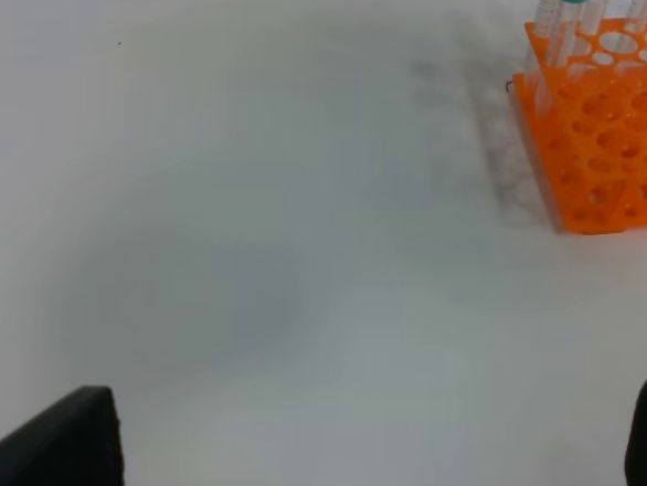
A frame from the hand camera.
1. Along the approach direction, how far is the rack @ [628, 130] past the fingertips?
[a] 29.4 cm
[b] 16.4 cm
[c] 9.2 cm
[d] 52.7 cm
a
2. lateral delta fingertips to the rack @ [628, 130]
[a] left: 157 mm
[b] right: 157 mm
b
